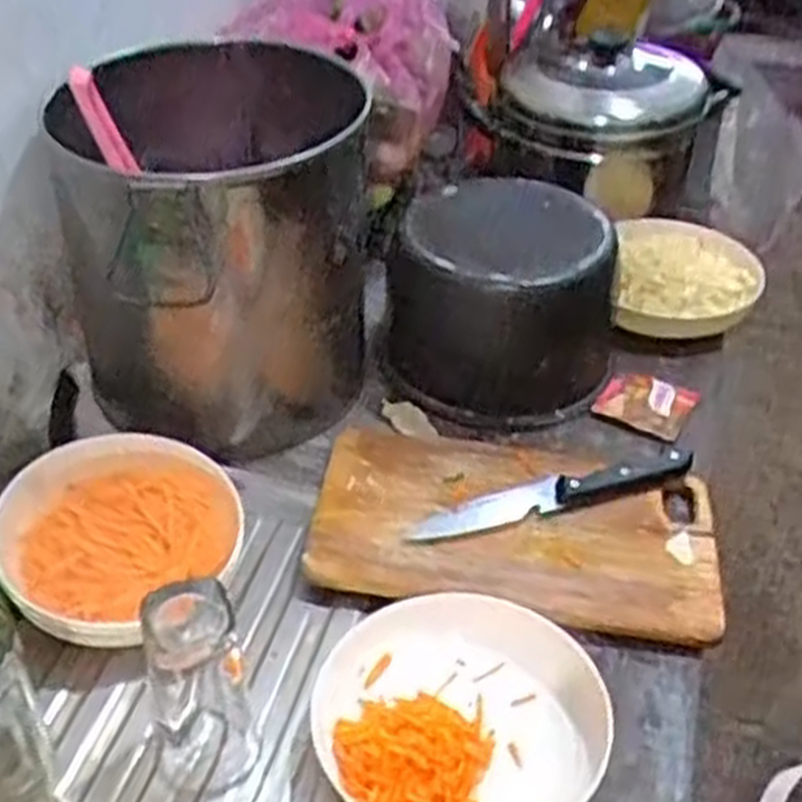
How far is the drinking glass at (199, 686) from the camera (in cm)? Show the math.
Edges: (180, 581), (216, 795)
Physical span ≈ 13.8 cm
Span in the image = √((216 - 180)² + (795 - 581)²) = 217 px
Focal length ≈ 1030 px
Distance = focal length · physical span / span in the image = 1030 · 13.8 / 217 = 65.5 cm
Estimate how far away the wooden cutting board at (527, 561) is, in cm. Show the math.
Edges: (316, 500), (719, 564)
Physical span ≈ 33.0 cm
Span in the image = √((719 - 316)² + (564 - 500)²) = 408 px
Distance = focal length · physical span / span in the image = 1030 · 33.0 / 408 = 83.3 cm
